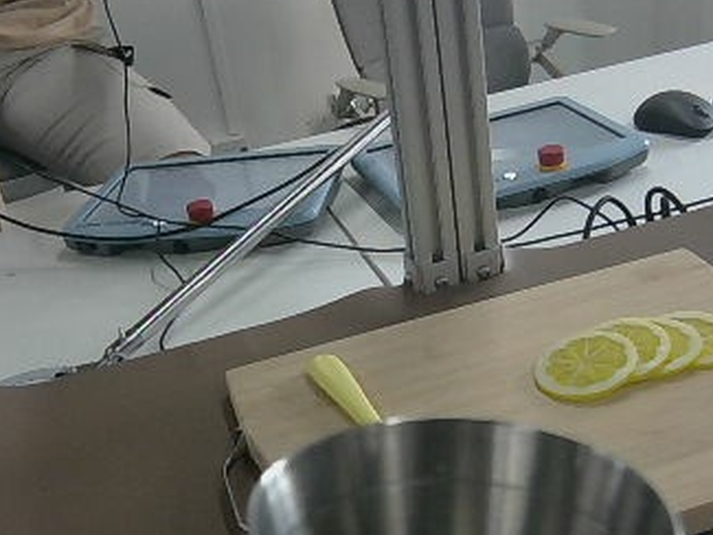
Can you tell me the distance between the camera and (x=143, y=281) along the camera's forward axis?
3.499 ft

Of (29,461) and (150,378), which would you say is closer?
(29,461)

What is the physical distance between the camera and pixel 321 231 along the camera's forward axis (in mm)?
1122

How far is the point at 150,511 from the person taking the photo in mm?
551

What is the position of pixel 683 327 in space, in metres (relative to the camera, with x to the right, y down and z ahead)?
(0.192, 0.036, 0.596)

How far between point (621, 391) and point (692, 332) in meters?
0.065

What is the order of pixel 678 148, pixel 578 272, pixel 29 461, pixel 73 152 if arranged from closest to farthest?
pixel 29 461, pixel 578 272, pixel 678 148, pixel 73 152

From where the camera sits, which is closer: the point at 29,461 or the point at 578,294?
the point at 29,461

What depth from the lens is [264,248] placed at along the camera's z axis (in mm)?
1100

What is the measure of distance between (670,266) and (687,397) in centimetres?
15.7

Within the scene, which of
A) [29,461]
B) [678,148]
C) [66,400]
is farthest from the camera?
[678,148]

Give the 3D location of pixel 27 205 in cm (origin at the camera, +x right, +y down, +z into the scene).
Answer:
(-42.6, -8.1, 133.1)

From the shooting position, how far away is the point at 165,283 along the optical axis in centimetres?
105.4

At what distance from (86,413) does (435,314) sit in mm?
233

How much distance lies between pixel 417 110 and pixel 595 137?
0.574m

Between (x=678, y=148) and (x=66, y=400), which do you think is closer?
(x=66, y=400)

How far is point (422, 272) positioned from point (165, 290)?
40.9 centimetres

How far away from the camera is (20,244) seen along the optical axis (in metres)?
1.210

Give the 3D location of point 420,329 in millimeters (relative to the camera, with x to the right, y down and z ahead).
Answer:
(41, 40, 655)

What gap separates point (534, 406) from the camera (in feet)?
1.838

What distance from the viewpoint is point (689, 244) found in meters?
0.748

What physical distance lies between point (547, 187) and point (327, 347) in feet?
1.703

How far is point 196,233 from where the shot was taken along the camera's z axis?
1095 millimetres
